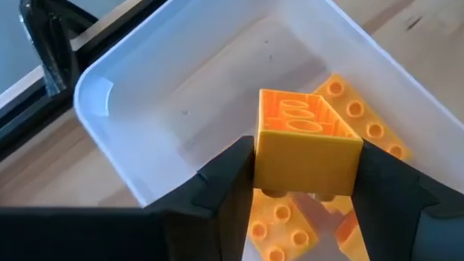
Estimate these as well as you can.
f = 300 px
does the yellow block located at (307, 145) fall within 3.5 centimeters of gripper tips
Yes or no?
Yes

